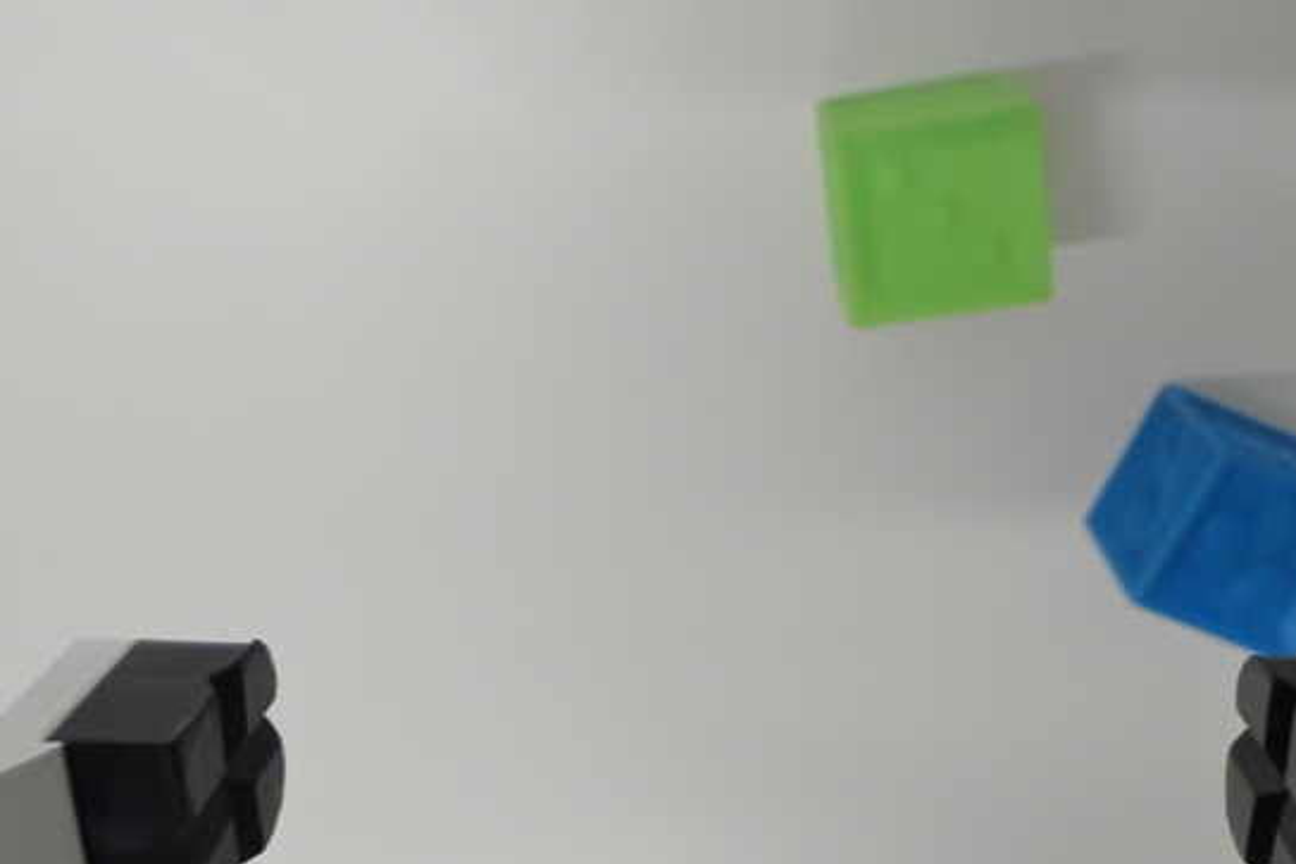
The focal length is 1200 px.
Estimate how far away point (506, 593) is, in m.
0.405
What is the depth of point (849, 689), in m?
0.420
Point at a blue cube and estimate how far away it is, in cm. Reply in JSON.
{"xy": [1225, 524], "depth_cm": 34.7}
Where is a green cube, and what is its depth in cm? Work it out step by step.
Position in the image: (935, 167)
Edge pixels: (830, 213), (1043, 184)
Size in pixels = √((1043 - 830)² + (213 - 184)²) = 215 px
True size ≈ 5.6 cm
Depth = focal length × true size / size in pixels = 1200 × 5.6 / 215 = 31.3 cm
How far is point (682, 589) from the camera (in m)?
0.406
